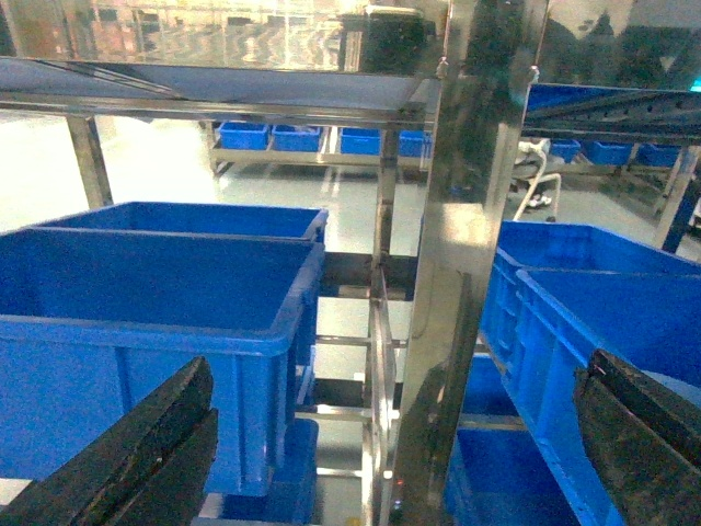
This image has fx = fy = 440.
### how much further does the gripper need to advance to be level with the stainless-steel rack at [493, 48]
0.11 meters.

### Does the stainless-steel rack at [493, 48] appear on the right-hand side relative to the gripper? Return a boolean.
True

